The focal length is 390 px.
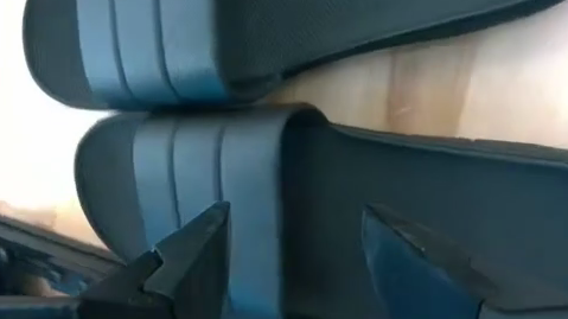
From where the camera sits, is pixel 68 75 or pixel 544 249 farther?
pixel 68 75

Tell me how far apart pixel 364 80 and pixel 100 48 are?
0.373ft

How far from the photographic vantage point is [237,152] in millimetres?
134

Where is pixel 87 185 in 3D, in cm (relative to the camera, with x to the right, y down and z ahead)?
(-10.3, 1.4, 19.5)

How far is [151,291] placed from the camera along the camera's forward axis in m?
0.058

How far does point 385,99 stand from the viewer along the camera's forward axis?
6.98 inches

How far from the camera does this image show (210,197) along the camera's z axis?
0.141m

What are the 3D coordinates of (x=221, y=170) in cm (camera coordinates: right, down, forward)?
(-2.3, 0.4, 13.8)

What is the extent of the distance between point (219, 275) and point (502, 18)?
13.2 centimetres

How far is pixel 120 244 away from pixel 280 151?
117 mm

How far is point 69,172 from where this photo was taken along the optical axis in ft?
0.771

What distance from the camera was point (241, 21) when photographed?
0.144 meters

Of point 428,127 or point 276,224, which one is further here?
point 428,127

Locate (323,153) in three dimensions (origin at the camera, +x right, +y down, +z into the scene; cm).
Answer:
(1.6, -0.3, 16.1)

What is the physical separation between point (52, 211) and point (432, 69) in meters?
0.241

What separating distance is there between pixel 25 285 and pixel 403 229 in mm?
255

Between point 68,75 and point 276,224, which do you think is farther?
point 68,75

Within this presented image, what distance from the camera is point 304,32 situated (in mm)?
150

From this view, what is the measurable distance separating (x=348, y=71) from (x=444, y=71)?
4.1cm

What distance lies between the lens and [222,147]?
0.136 m

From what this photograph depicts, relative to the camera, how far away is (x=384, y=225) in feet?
0.297
